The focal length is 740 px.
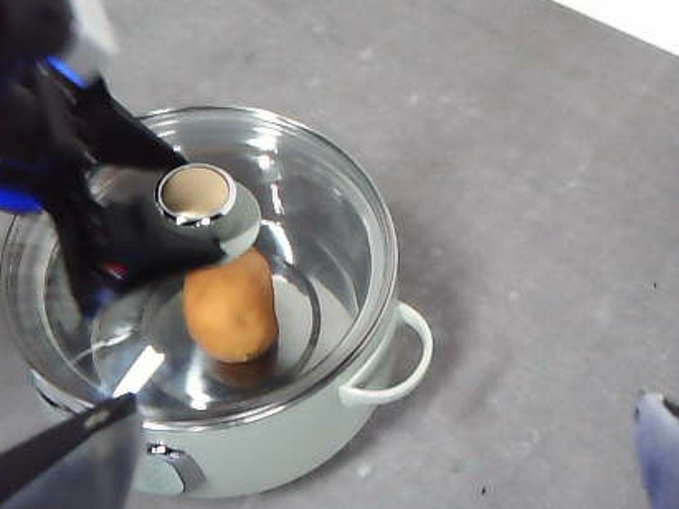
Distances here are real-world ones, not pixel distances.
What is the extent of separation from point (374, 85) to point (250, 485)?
43.5cm

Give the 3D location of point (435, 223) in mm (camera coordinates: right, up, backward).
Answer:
(85, 27, -659)

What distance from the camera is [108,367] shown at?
0.520 meters

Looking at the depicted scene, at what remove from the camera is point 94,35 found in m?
0.325

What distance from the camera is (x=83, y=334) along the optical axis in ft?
1.675

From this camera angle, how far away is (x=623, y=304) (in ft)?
1.997

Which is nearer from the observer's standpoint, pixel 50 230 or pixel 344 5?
pixel 50 230

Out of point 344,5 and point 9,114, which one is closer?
point 9,114

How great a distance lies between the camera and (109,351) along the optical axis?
534 mm

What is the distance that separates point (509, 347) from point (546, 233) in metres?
0.122

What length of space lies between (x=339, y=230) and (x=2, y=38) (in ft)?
0.894

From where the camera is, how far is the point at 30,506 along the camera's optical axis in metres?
0.096

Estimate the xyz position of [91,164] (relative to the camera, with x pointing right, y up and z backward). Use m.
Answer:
(-0.128, 0.047, -0.398)

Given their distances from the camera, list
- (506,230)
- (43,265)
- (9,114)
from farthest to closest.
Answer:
(506,230)
(43,265)
(9,114)

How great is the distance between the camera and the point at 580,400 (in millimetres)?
562

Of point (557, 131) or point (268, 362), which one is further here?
point (557, 131)

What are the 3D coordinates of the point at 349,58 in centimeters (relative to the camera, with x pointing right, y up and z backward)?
(1.1, 20.5, -78.2)

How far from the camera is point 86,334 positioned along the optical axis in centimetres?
51.9

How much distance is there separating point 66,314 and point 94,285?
8.7 cm

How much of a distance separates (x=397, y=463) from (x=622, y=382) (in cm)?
18.9

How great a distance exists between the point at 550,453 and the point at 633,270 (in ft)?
0.617

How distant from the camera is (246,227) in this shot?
448 mm

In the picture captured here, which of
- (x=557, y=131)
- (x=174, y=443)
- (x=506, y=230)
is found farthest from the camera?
(x=557, y=131)
